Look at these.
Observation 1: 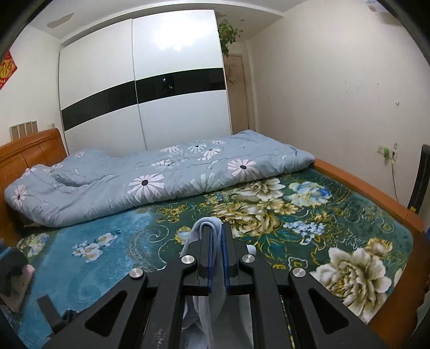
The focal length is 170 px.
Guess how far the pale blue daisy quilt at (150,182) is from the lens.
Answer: That's 67 cm.
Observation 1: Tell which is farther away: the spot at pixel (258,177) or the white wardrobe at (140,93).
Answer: The farther one is the white wardrobe at (140,93).
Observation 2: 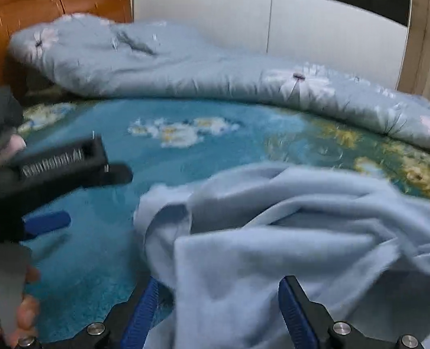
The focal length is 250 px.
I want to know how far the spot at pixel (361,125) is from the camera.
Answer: It's 53 cm away.
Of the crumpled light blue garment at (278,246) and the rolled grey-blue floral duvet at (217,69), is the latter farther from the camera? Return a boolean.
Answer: True
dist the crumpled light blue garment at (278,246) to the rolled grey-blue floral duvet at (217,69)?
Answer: Around 66 cm, point to point.
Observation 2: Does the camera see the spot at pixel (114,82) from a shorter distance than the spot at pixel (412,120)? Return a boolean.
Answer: False
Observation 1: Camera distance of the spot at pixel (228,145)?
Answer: That's 112 cm.
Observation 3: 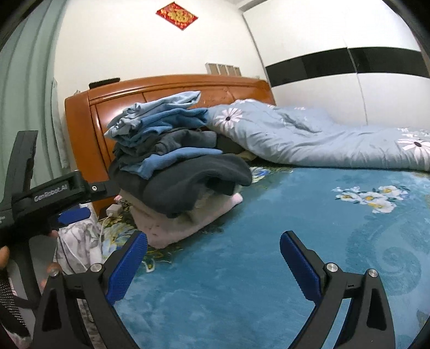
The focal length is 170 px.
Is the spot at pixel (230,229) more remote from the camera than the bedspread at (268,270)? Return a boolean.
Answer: True
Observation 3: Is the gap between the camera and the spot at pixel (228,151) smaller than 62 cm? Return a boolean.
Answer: False
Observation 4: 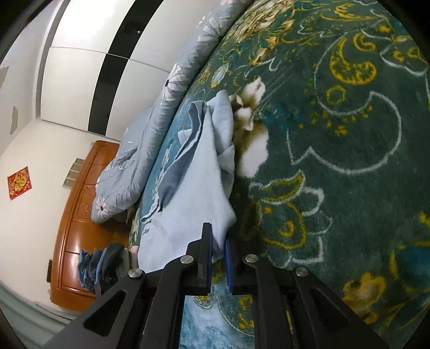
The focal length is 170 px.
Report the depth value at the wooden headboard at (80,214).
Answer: It's roughly 95 cm from the lens.
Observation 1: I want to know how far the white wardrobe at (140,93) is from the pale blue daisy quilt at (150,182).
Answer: They're about 128 cm apart.
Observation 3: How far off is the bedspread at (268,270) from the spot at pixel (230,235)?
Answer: My estimate is 14 cm.
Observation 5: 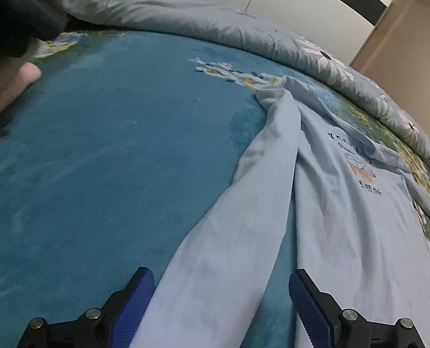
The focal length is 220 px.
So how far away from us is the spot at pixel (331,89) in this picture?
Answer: The spot at pixel (331,89) sits about 53 cm away.
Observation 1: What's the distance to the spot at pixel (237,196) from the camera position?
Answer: Somewhere near 63 cm.
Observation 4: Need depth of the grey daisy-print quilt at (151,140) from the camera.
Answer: 64 cm or so.
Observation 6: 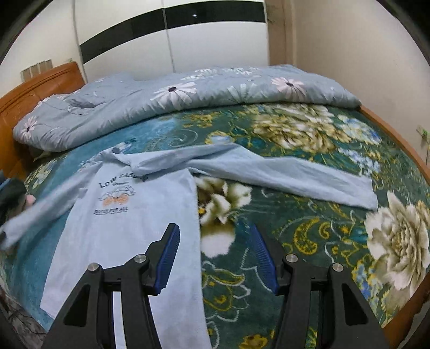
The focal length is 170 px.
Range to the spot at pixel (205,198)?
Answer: Roughly 26 cm from the viewpoint.
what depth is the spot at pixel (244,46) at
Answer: Looks like 115 cm.
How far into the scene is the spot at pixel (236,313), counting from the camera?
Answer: Looks like 14 cm.
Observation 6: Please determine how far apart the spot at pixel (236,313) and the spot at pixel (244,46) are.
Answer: 181 cm
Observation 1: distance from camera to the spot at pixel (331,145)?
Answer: Around 147 cm.
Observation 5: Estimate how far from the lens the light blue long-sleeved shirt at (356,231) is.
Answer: Roughly 17 cm from the viewpoint.
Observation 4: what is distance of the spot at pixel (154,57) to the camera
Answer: Roughly 117 cm from the viewpoint.
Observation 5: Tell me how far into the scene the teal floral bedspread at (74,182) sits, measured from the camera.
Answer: It's 13 cm away.
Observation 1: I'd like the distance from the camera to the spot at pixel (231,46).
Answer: That's 230 cm.
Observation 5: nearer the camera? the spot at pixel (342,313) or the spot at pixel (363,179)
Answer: The spot at pixel (342,313), by the look of it.
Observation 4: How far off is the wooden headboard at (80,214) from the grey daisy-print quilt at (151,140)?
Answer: approx 94 cm
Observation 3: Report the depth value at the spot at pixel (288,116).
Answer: I'd say 88 cm.
